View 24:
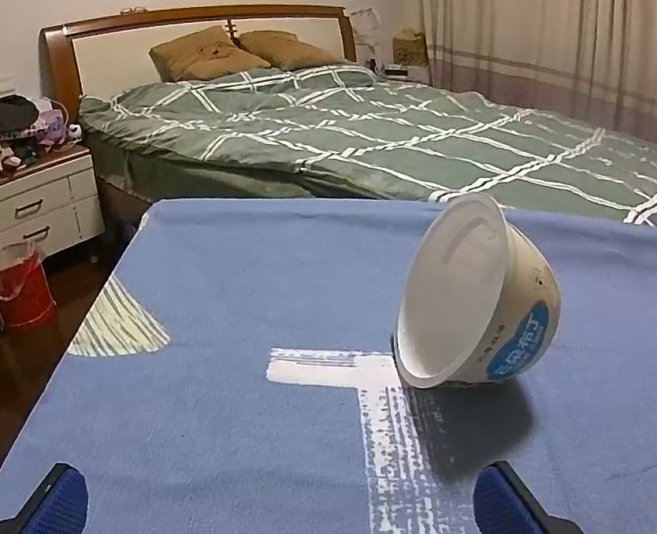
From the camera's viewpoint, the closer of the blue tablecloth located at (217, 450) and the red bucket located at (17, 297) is the blue tablecloth.
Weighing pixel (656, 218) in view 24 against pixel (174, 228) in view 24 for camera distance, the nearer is pixel (174, 228) in view 24.
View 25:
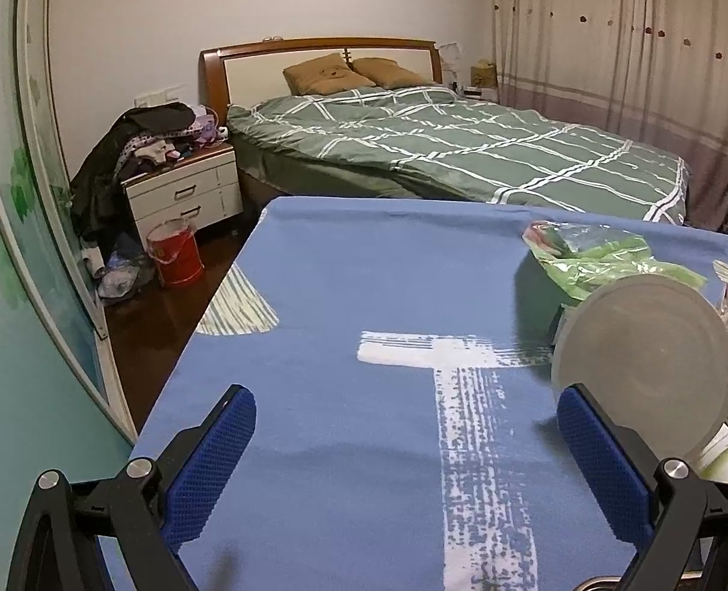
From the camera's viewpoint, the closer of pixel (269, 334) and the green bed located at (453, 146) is pixel (269, 334).
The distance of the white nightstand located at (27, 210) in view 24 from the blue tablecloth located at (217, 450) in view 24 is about 67.6in.
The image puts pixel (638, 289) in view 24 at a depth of 12.5in.
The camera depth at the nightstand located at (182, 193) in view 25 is 61.6in.
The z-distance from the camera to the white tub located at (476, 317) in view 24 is 7.6in.
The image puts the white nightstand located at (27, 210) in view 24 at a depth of 59.9in.
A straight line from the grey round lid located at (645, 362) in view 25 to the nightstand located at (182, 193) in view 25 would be 71.7in long.
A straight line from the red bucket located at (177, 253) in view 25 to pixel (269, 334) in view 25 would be 59.9in long.
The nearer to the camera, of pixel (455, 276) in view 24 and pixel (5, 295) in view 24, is pixel (455, 276) in view 24.
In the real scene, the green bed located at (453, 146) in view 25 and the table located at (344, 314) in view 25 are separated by 46.7in, point to point.
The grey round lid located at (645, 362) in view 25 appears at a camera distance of 4.8in.
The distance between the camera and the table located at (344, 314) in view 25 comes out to 9.6in.
